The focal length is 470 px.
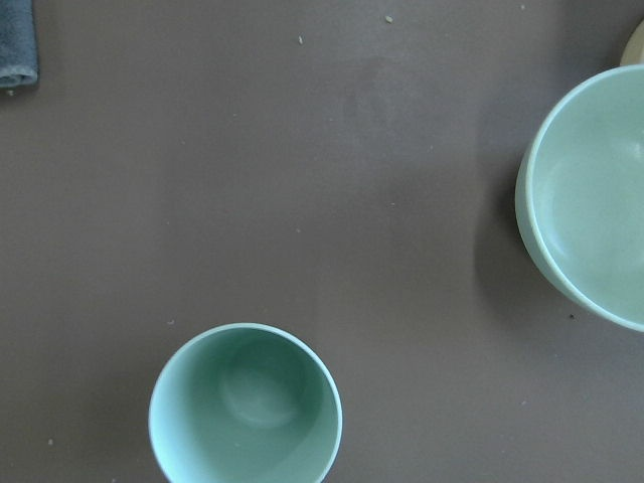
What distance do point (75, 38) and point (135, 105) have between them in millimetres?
58

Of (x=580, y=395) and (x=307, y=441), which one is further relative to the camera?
(x=580, y=395)

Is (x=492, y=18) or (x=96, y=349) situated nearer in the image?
(x=96, y=349)

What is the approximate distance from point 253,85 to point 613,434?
29.7cm

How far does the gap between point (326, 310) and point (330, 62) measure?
152mm

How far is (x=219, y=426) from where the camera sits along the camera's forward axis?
245 millimetres

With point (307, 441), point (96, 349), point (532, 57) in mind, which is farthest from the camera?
point (532, 57)

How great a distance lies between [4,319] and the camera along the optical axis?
27.0cm

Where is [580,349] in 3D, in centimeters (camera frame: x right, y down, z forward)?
(15.1, 6.5, 27.3)

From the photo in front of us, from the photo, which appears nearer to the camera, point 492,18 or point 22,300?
point 22,300

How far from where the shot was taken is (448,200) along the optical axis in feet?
0.921

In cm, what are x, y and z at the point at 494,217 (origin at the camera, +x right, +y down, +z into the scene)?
(10.3, -1.3, 28.0)

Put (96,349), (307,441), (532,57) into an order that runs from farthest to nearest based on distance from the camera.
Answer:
(532,57), (96,349), (307,441)

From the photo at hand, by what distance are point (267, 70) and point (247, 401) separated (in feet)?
0.651

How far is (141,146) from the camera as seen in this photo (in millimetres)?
281

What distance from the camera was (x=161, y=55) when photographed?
287mm

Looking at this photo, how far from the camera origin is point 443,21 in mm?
292

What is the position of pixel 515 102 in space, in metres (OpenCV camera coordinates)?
(0.119, -0.085, 0.287)

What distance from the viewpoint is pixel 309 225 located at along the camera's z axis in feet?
0.913

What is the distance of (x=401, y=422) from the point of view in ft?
0.879

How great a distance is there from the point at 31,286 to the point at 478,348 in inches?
10.41

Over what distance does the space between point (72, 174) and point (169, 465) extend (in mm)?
182

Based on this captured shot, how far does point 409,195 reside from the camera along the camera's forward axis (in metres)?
0.281
